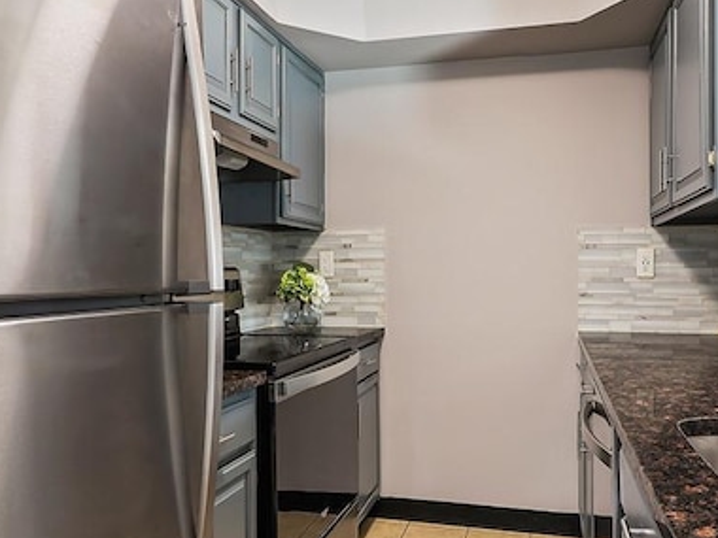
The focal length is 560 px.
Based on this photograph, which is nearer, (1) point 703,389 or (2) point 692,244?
(1) point 703,389

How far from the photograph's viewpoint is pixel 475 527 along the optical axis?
2.55 m

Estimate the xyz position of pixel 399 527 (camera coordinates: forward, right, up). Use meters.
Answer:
(2.61, 0.20, -1.20)

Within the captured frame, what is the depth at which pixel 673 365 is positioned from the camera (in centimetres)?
157

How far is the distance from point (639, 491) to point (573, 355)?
1.70m

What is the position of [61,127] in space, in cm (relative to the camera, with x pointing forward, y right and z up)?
(69, -34, 16)

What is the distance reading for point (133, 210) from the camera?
80 centimetres

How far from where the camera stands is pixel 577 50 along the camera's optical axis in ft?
7.92

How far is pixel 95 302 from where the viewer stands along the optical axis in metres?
0.77

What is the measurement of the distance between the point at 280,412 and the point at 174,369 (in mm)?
815

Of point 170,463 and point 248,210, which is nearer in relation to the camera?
point 170,463

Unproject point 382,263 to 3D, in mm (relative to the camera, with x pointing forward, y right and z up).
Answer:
(2742, 130, 29)

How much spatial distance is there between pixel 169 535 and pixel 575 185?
217 cm

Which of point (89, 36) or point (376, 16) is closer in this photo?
point (89, 36)

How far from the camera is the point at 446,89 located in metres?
2.64

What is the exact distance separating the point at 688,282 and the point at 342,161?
5.62 ft

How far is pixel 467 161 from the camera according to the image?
261 centimetres

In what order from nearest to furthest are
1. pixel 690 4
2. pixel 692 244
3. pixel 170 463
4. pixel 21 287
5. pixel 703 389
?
1. pixel 21 287
2. pixel 170 463
3. pixel 703 389
4. pixel 690 4
5. pixel 692 244

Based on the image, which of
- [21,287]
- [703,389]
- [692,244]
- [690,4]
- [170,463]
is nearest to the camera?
[21,287]

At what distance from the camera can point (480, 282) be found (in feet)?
8.48

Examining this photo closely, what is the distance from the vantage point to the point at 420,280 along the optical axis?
2.68 metres

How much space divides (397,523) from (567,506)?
2.60 feet

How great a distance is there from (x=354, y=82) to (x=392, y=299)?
1.09m
